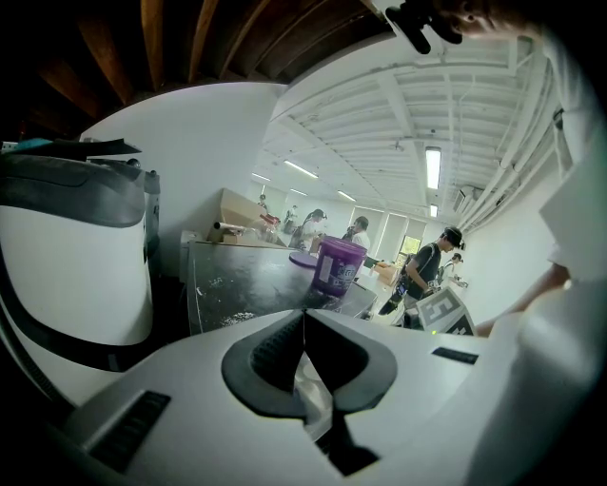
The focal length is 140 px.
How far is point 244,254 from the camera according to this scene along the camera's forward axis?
55.4cm

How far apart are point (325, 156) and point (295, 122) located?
3.911ft

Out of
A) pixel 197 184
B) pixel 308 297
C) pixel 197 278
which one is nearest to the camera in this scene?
pixel 197 278

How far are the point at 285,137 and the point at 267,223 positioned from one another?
2602mm

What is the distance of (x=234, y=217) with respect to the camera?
4.150 feet

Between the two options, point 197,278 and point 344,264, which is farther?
point 344,264

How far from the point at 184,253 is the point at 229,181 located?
0.84 meters

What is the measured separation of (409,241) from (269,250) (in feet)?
16.48

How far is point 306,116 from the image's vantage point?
1.81 meters

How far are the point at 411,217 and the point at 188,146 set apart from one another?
18.361ft

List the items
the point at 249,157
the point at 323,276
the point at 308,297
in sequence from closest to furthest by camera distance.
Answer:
the point at 308,297 < the point at 323,276 < the point at 249,157

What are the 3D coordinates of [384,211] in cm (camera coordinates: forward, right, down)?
(456.9, 283.4, -108.5)

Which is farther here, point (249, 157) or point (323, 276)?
point (249, 157)

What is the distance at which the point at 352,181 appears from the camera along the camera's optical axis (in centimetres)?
404.2

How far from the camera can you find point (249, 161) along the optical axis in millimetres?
1345

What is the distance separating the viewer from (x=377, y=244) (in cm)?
470.3

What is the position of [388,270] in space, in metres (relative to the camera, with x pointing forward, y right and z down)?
(4.056, 2.632, 0.864)

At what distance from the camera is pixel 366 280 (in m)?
2.78

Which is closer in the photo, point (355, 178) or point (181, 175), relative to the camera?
point (181, 175)

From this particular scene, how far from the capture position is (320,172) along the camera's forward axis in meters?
4.16

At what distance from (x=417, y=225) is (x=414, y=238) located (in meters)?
0.42

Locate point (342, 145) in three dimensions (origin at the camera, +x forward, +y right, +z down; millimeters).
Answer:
(2431, 756, -1888)

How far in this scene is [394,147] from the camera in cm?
146.4
